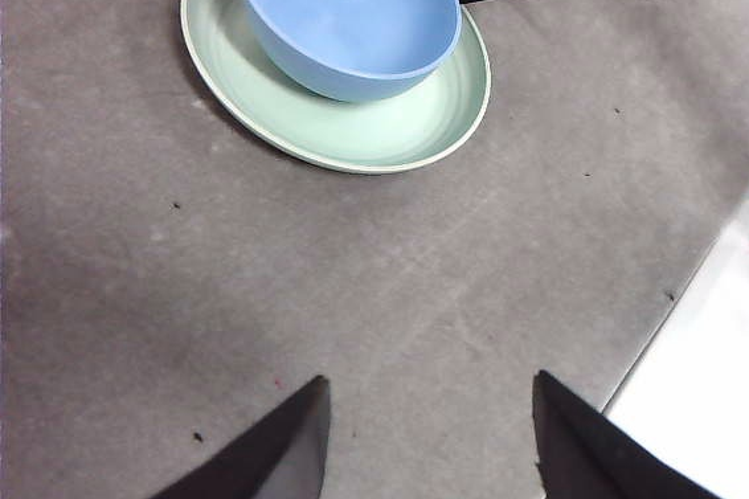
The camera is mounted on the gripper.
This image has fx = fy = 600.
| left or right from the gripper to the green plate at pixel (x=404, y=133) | left |
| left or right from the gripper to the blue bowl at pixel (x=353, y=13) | left |
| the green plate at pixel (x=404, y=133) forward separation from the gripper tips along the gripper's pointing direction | 30 cm |
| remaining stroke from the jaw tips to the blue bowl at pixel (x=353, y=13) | 35 cm |
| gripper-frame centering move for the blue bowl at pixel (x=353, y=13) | left by 6 cm, up by 8 cm |
